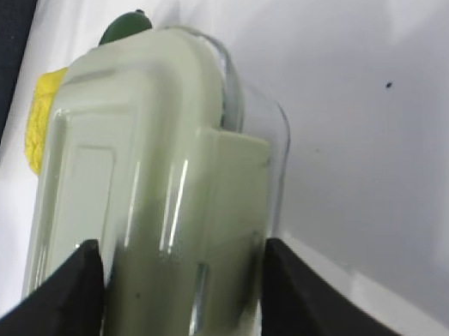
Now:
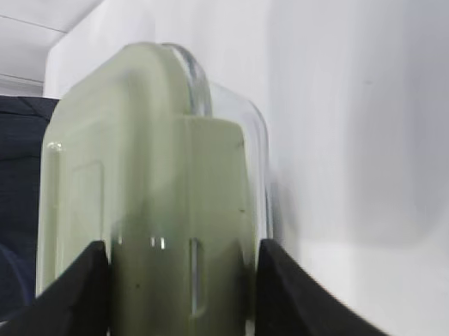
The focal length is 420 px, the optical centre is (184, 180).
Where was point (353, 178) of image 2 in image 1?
[244, 15]
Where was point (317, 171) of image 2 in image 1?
[209, 6]
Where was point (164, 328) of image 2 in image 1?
moved
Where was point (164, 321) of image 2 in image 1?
moved
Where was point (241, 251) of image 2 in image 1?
moved
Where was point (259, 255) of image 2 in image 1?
on the gripper
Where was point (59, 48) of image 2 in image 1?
out of view
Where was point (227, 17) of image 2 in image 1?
out of view
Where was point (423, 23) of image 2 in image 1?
out of view
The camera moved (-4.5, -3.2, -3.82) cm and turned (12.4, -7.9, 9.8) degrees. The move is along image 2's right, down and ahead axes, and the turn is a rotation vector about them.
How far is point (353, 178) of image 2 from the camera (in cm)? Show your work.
Same point in image 1: (244, 15)
Lens distortion: small
With the camera's turn undone = (244, 15) rotated by (-12.4, 7.9, -9.8) degrees = (278, 98)
Disparity in y = 98 - 178 = -80 px
Pixels from centre = 98 - 180 = -82 px
Depth = (focal length * move down - pixels from centre * move ahead) / disparity = (420 * (-3.2) - (-82) * (-3.82)) / (-80) = (-1344 - 313.24) / (-80) = -1657.24 / (-80) = 20.7 cm
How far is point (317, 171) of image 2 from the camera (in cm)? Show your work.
Same point in image 1: (209, 6)
Lens distortion: small
With the camera's turn undone = (209, 6) rotated by (-12.4, 7.9, -9.8) degrees = (243, 97)
Disparity in x = 243 - 317 = -74 px
Pixels from centre = 243 - 184 = 59 px
Depth = (focal length * move right - pixels from centre * move ahead) / disparity = (420 * (-4.5) - 59 * (-3.82)) / (-74) = (-1890 - (-225.38)) / (-74) = -1664.62 / (-74) = 22.5 cm
